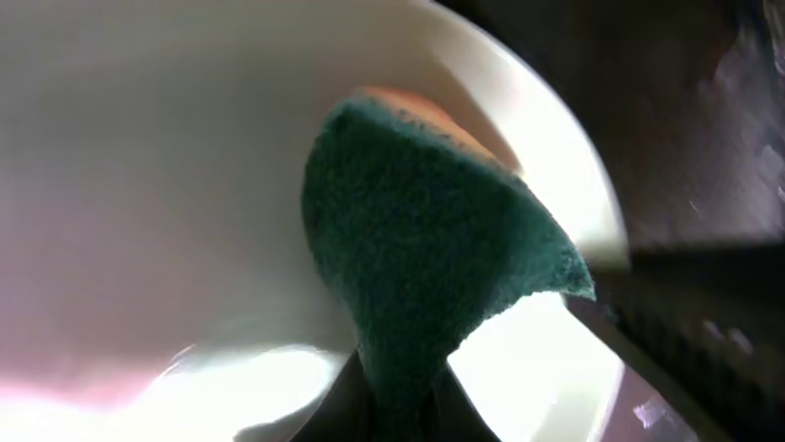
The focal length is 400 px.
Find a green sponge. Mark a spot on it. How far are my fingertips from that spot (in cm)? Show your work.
Where the fingertips would meet: pixel (392, 363), depth ≈ 9.5 cm
Green sponge: pixel (437, 241), depth ≈ 7.5 cm
Ahead = object depth - fingertip depth = 7.5 - 9.5 = -2.0 cm
Right of the fingertips ≈ 0.9 cm
Down from the fingertips ≈ -3.0 cm
Total distance = sqrt(ahead^2 + right^2 + down^2) = sqrt((-2.0)^2 + 0.9^2 + (-3.0)^2) = 3.7 cm
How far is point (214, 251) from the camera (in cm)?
9.0
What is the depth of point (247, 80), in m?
0.082
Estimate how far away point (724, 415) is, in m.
0.086
